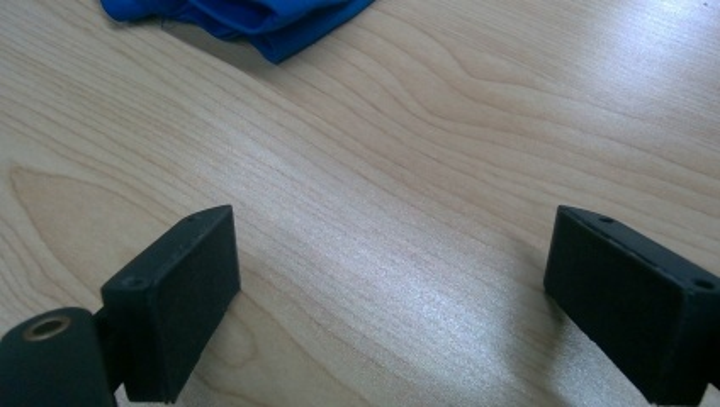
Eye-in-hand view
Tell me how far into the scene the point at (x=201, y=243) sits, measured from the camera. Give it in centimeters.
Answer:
Approximately 7.2 cm.
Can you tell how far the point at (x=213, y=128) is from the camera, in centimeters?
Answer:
About 12.6 cm.
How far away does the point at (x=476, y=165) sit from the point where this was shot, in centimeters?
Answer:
11.9 cm.
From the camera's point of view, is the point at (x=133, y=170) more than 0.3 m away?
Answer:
No.
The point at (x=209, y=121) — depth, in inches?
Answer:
Approximately 5.0 in.
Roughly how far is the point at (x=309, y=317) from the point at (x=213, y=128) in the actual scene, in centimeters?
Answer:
Approximately 7.3 cm.
